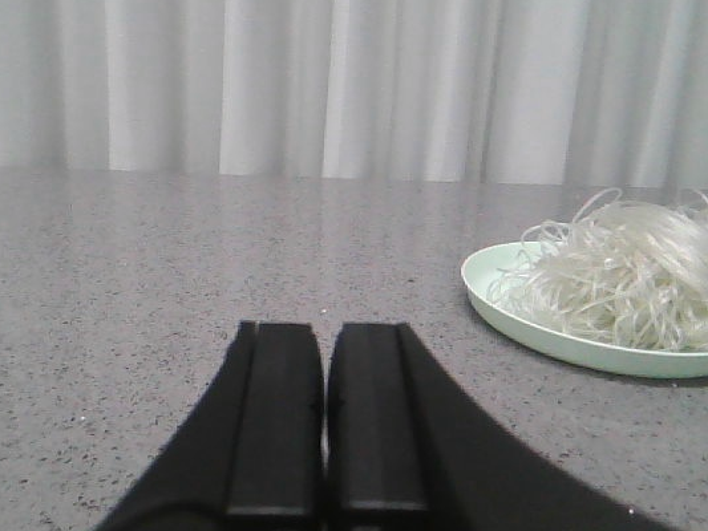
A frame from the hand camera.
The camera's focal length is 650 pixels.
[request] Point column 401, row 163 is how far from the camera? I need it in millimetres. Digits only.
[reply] 820
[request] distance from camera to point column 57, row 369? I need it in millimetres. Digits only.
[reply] 338
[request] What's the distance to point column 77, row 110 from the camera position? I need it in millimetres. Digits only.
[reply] 765
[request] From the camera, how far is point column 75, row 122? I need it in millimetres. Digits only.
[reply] 771
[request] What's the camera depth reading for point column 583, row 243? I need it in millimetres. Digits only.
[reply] 388
